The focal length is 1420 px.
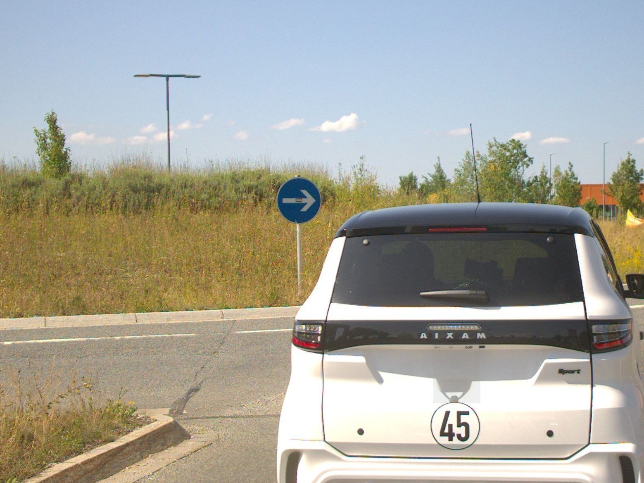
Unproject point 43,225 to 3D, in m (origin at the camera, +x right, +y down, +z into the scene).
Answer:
(-4.11, -0.24, 20.99)

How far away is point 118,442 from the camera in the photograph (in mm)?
7998

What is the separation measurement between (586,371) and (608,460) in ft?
1.11

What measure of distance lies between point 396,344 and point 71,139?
2187cm

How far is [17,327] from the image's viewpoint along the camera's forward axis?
15.8 m

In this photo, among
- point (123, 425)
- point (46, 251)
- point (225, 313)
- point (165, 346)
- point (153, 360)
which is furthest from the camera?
point (46, 251)

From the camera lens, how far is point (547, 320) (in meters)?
5.41

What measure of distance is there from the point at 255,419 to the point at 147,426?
99 centimetres

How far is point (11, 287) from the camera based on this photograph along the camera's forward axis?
18.2 meters

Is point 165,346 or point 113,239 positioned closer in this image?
point 165,346

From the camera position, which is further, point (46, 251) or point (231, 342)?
point (46, 251)

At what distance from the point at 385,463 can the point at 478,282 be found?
778mm

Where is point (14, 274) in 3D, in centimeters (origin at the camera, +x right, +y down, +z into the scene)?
(-410, 44, 1898)

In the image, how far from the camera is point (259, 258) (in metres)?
19.9

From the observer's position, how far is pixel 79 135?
26.8m

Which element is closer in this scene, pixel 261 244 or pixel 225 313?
pixel 225 313

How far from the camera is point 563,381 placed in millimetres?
5366

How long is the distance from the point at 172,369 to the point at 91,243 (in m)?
8.55

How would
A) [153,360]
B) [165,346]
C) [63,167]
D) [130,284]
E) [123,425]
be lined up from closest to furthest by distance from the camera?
[123,425], [153,360], [165,346], [130,284], [63,167]

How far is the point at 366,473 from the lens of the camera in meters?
5.49

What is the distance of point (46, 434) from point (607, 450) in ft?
12.2

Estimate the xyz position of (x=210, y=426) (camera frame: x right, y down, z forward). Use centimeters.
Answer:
(-72, 119, 920)

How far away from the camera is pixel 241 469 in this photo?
781cm
